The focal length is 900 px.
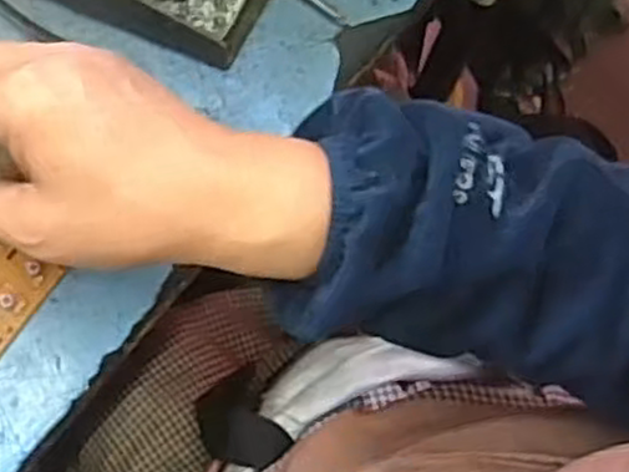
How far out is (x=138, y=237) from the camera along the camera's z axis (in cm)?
34.7

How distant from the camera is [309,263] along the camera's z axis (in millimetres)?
363

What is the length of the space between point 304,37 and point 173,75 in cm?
7.7

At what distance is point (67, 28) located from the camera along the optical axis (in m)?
0.497

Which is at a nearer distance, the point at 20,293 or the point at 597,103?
the point at 20,293

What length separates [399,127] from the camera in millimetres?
360

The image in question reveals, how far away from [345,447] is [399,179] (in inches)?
5.61

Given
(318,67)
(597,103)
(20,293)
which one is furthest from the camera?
(597,103)

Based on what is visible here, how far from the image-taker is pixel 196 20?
49.9cm

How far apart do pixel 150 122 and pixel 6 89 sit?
56 millimetres

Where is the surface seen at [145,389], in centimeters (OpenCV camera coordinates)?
(-12.9, 11.7, 67.3)

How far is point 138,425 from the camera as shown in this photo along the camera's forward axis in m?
0.660

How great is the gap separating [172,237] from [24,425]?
127mm

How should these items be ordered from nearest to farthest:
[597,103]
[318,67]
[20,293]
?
[20,293] < [318,67] < [597,103]

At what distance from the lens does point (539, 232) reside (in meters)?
0.367

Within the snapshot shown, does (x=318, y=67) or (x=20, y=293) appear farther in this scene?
(x=318, y=67)

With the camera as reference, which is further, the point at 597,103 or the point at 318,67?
the point at 597,103

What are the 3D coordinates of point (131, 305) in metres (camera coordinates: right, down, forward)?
(-0.089, 0.034, 0.429)

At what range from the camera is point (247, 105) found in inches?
19.16

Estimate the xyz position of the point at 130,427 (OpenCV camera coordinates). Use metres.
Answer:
(-0.138, 0.143, 0.660)

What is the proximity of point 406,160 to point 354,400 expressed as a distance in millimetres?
222

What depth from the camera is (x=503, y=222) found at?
0.370m

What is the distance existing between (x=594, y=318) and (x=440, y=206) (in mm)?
78
